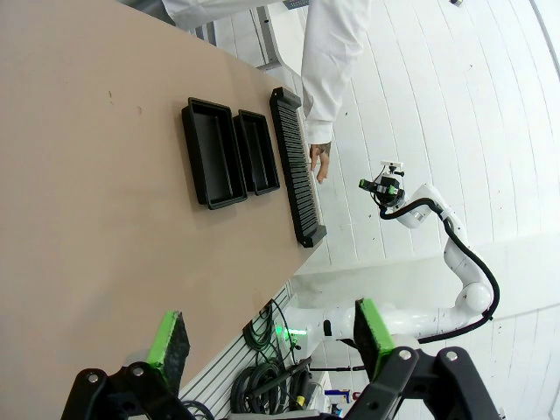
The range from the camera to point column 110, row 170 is 0.353 m.
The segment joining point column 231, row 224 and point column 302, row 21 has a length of 1.796 m.
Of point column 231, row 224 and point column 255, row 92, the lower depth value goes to point column 231, row 224.
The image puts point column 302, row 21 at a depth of 1.825 m.
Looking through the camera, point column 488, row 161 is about 1.655 m away.
